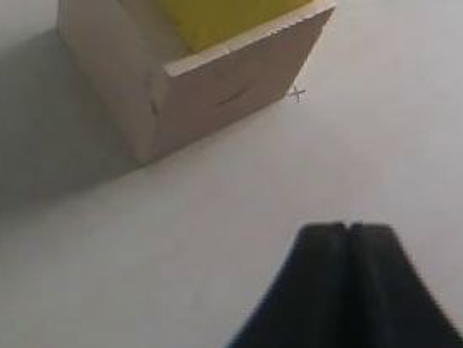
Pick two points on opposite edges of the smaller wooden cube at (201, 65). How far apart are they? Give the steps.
Physical size: about 10.7 cm
Edge pixels: (58, 5), (280, 99)
Size in pixels = sqrt((280 - 58)^2 + (99 - 5)^2) = 241 px
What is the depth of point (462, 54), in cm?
45.1
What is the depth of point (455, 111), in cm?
42.9
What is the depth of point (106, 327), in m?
0.323
